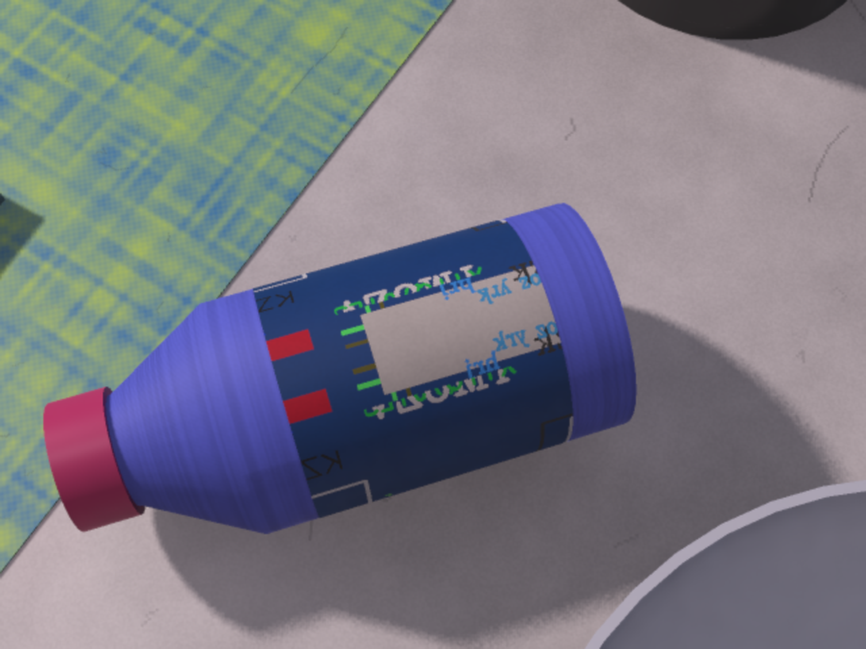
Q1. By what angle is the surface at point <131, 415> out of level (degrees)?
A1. 30 deg

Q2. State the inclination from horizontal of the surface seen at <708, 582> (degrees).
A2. 53 deg

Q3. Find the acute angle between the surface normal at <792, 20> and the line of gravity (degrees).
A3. 90 deg

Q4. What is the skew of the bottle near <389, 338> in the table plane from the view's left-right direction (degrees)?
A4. 18 deg

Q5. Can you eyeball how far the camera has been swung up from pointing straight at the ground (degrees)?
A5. 22 deg

